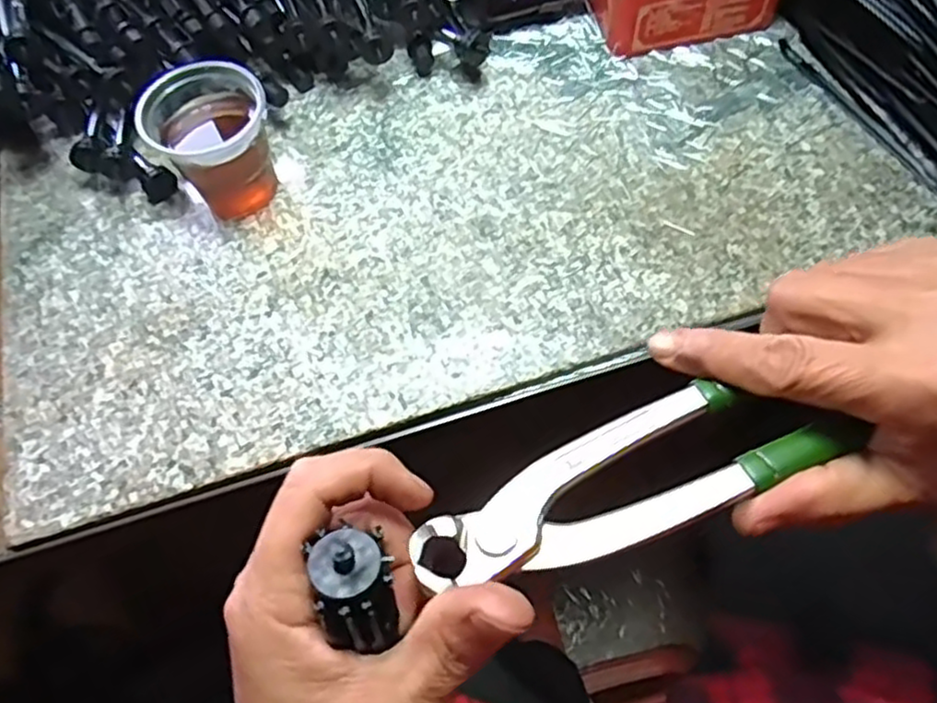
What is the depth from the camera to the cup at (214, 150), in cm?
40.2
